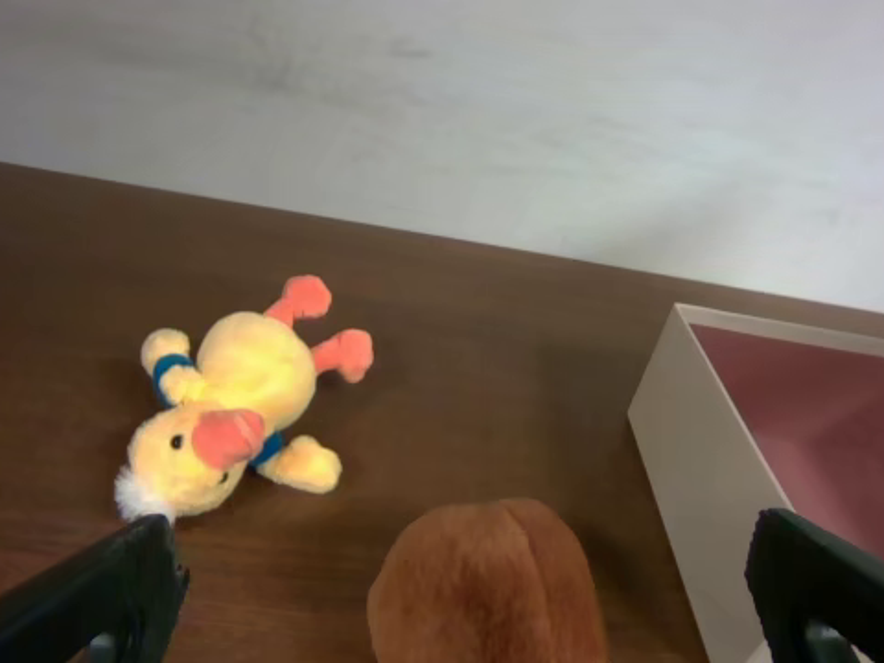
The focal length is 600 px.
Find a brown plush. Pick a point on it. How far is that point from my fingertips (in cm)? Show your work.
Where the fingertips would meet: at (466, 544), depth ≈ 9.5 cm
Brown plush: at (483, 595), depth ≈ 18.8 cm
Ahead = object depth − fingertip depth = 18.8 − 9.5 = 9.3 cm
Right of the fingertips ≈ 0.5 cm
Down from the fingertips ≈ 4.9 cm
Total distance = √(ahead² + right² + down²) = √(9.3² + 0.5² + 4.9²) = 10.5 cm
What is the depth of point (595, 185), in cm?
60.2
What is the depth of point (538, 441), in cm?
38.0
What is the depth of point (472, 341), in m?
0.465
